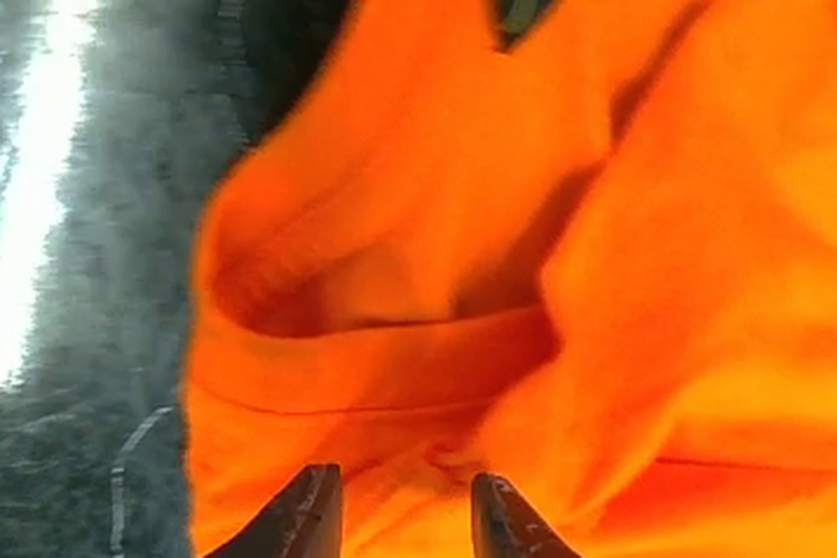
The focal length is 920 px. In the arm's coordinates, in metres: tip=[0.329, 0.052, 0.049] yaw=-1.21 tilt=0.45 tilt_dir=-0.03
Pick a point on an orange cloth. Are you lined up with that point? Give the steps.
Orange cloth: at (760, 261)
Where the gripper would land: (385, 423)
Error right in the image ≈ 0.072 m
Error up in the image ≈ 0.027 m
Image right, in the arm's axes = (cos(yaw), sin(yaw)) = (cos(-1.21), sin(-1.21)) = (0.353, -0.936)
Image up, in the arm's axes = (-sin(yaw), cos(yaw)) = (0.936, 0.353)
Move = error right × image right + error up × image up = 0.072 × (0.353, -0.936) + 0.027 × (0.936, 0.353) = (0.051, -0.058) m
Target = tip + move = (0.329, 0.052) + (0.051, -0.058) = (0.380, -0.006) m
Length of the move = √(0.051² + (-0.058)²) = 0.077 m
Lined up (within 0.02 m)? 0.077 ≥ 0.02, so no
